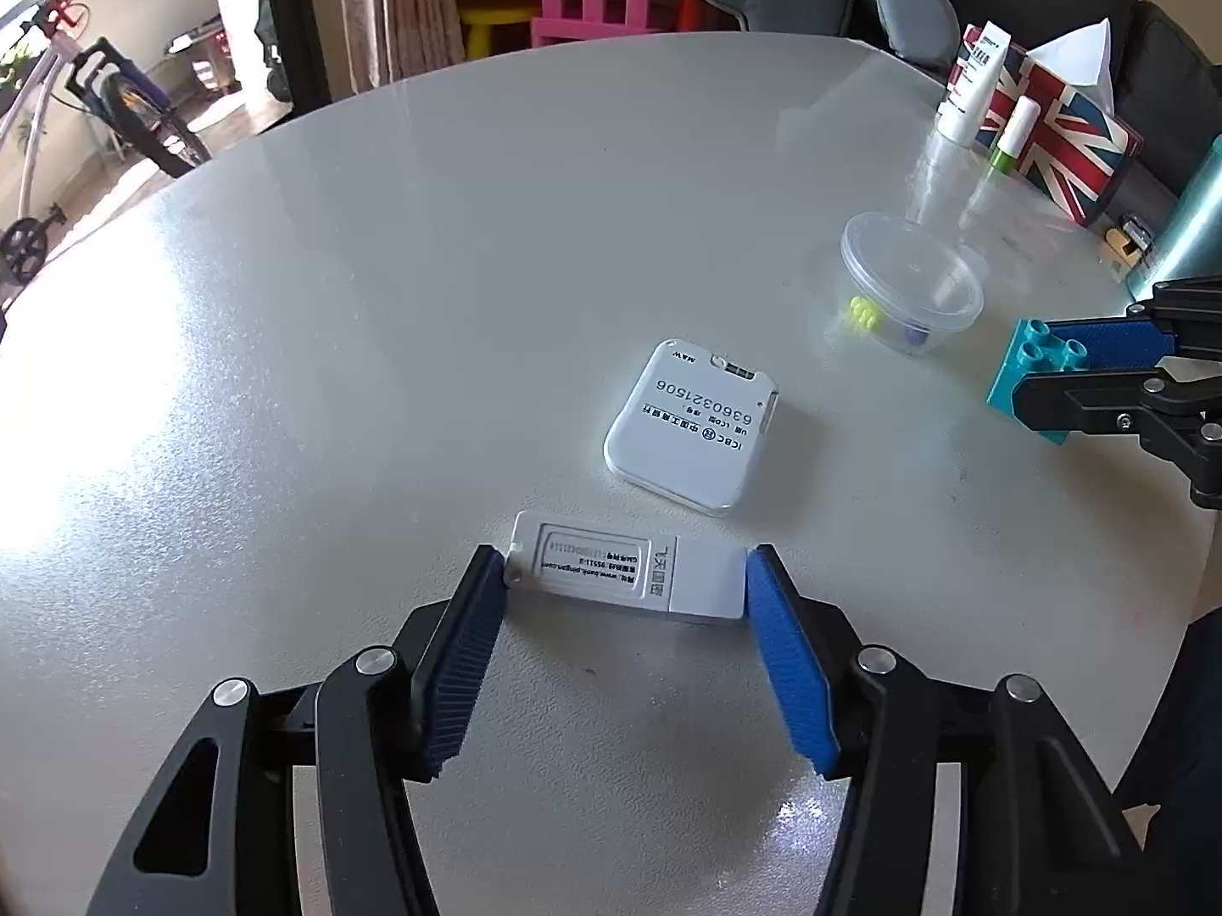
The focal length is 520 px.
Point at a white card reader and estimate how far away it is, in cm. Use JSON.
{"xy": [688, 432], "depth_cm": 14.0}
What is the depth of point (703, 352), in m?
0.15
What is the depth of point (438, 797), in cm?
9.4
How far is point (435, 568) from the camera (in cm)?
12.4
